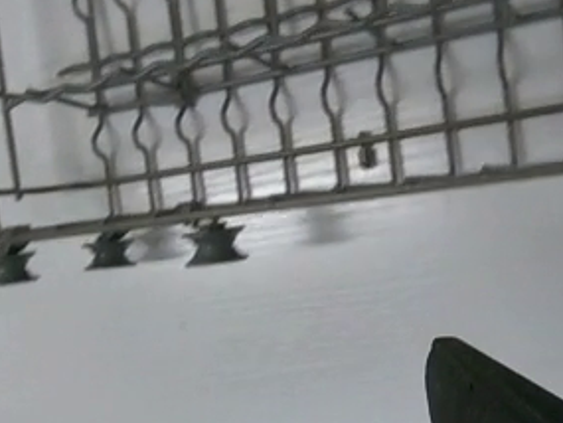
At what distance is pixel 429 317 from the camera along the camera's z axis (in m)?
0.40

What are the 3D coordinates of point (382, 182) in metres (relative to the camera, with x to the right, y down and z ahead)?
(0.051, -0.014, 0.405)

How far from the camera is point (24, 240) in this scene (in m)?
0.47

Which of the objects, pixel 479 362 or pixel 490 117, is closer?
pixel 479 362

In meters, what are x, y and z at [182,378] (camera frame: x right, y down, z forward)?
(-0.060, 0.100, 0.458)

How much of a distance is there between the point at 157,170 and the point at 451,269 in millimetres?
177

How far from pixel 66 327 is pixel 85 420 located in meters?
0.06

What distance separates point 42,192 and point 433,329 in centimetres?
25.7

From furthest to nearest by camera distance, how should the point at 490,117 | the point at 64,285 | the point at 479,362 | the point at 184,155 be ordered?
the point at 64,285 → the point at 184,155 → the point at 490,117 → the point at 479,362

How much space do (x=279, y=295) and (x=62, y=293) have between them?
150 millimetres

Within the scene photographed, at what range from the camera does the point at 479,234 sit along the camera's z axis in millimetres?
389

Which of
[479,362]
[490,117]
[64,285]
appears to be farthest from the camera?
[64,285]

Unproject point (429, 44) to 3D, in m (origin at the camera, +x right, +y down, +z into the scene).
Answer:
(0.072, -0.081, 0.388)

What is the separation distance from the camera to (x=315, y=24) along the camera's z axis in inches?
16.01

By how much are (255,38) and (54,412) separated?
0.895 feet

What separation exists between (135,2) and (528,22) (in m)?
0.22

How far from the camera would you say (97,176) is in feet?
1.54

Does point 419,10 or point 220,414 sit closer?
point 419,10

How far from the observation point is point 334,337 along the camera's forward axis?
0.42 metres

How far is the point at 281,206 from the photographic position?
16.38 inches

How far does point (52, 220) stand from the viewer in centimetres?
48.7

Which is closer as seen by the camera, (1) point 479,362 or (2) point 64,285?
(1) point 479,362

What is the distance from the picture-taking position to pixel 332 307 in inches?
16.50
